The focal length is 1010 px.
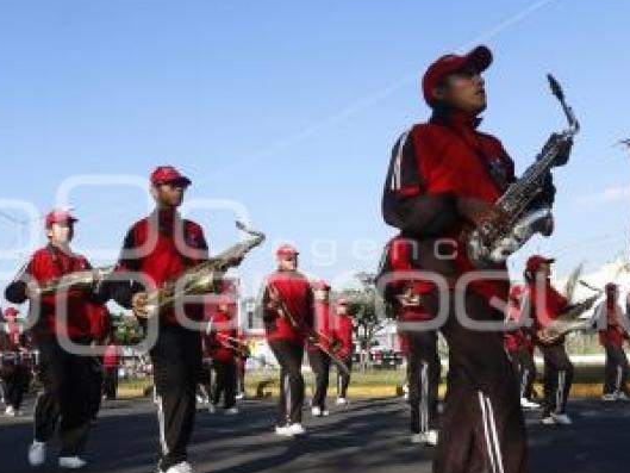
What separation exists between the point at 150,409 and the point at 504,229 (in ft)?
44.3

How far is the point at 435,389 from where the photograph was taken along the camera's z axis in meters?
9.53

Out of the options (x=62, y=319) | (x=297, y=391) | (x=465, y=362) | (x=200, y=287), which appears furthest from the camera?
(x=297, y=391)

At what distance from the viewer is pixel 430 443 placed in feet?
29.7

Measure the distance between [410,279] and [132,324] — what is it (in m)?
3.12

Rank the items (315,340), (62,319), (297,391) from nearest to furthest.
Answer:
(62,319) → (297,391) → (315,340)

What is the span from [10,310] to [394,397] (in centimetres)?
927

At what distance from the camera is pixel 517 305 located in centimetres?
1387

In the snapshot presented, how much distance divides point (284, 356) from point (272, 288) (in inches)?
33.9

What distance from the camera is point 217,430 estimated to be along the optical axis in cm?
1175

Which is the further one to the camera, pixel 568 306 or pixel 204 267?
pixel 568 306

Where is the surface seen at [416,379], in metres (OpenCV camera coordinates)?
(0.97, 1.37, 9.64)

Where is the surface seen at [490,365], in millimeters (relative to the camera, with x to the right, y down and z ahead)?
(764, 561, 4396)

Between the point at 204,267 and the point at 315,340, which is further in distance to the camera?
the point at 315,340

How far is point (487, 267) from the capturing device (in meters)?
4.47

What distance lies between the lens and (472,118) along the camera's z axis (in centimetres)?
489

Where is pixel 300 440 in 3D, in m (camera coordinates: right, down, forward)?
(-0.14, 2.03, 10.00)

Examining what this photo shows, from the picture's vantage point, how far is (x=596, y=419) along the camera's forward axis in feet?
37.3

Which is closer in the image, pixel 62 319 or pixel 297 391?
pixel 62 319

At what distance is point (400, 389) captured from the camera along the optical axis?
20.1 meters

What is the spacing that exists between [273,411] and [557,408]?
18.2 feet

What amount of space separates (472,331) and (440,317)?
20cm

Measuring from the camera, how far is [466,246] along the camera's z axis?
177 inches
